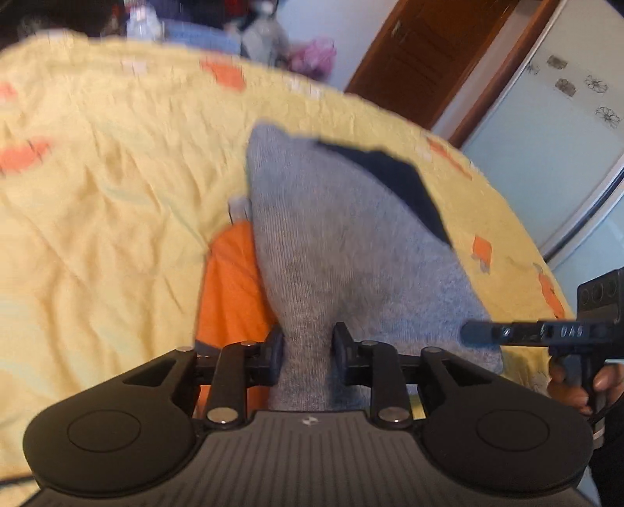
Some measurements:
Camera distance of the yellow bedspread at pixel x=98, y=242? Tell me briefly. The estimated depth of the yellow bedspread at pixel x=98, y=242 from the camera is 14.8 cm.
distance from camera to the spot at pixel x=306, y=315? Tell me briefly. In this image, the depth of the spot at pixel x=306, y=315 is roughly 15.0 cm.
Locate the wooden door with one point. x=421, y=59
